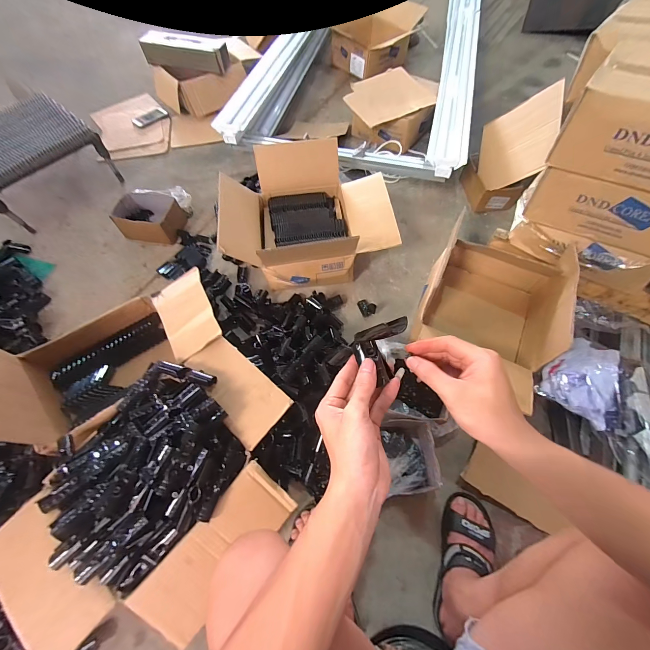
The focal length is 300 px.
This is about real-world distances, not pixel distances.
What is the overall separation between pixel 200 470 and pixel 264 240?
684 mm

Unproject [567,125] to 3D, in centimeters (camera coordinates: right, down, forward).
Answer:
(45.7, -37.6, 56.6)

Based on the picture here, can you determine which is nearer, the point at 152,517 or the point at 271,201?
the point at 152,517

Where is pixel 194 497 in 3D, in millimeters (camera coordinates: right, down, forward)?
(-240, 317, 553)

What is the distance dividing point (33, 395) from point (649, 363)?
149.3 centimetres

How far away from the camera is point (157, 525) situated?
54.7 centimetres

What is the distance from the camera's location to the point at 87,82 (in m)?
1.54

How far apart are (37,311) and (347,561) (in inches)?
44.92

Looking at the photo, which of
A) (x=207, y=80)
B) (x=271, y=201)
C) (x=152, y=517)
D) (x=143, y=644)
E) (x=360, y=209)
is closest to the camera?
(x=152, y=517)

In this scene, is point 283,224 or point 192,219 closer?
point 283,224

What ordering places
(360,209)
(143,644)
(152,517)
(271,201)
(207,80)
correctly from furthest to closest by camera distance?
(207,80) > (271,201) > (360,209) > (143,644) > (152,517)

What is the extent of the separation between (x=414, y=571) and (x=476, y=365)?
0.60 meters

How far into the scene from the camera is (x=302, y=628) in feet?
0.79

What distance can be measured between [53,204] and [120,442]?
1.13 metres

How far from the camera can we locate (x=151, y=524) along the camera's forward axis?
539 millimetres

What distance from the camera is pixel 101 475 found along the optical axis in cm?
56.1

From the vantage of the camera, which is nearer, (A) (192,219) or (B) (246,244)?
(B) (246,244)

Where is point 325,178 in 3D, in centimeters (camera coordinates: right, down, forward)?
(0.2, -48.5, 99.6)

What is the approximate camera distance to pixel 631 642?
30.0 cm

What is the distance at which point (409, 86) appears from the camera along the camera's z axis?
127.1 centimetres

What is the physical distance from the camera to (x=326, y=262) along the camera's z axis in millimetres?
864

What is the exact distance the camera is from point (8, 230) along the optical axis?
1.09 metres

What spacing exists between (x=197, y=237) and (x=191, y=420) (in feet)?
2.36
